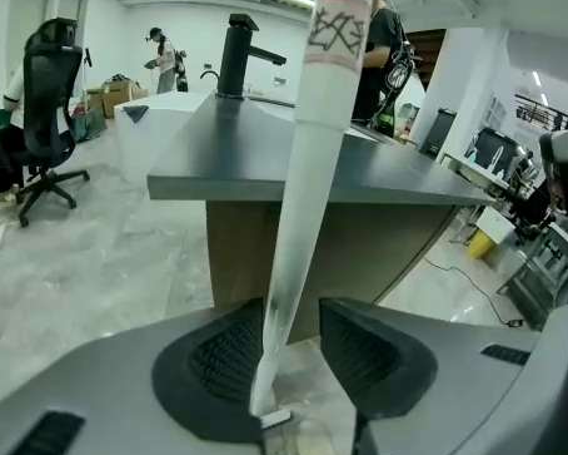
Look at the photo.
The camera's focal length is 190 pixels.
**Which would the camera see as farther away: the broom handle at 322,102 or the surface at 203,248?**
The surface at 203,248 lies farther out.

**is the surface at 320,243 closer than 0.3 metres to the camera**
yes

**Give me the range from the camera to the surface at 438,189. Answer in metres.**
Roughly 0.152 metres.

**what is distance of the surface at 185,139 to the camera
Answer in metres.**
The camera is 0.105 metres from the surface at 185,139.

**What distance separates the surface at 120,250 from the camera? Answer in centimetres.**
Estimated at 81.8 centimetres.

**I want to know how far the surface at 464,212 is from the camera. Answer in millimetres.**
Somewhere near 1662 millimetres.

